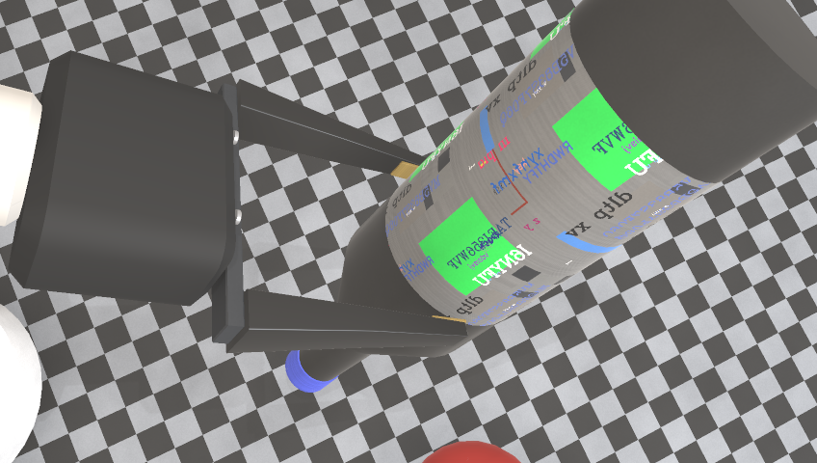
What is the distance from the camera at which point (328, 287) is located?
416 millimetres

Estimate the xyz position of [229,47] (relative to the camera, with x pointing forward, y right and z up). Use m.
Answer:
(0.440, -0.124, 0.128)

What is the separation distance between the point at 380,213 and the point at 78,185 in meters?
0.130

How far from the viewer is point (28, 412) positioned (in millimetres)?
371

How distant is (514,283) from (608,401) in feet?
0.727

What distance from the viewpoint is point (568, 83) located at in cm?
19.4

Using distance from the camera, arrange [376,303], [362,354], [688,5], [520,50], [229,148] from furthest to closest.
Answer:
[520,50] > [362,354] > [376,303] > [229,148] > [688,5]

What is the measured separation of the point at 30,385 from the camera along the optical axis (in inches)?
14.63

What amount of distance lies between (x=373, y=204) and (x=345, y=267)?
142 millimetres

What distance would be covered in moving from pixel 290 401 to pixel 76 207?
0.837ft

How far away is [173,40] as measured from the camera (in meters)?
0.437

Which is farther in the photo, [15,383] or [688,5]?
[15,383]

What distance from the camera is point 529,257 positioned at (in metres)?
0.227

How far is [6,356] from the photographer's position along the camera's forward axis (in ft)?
1.176

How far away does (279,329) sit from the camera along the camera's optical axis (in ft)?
0.665

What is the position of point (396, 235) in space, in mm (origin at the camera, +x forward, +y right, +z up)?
(259, -5, -2)

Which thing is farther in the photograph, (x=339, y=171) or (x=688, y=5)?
(x=339, y=171)
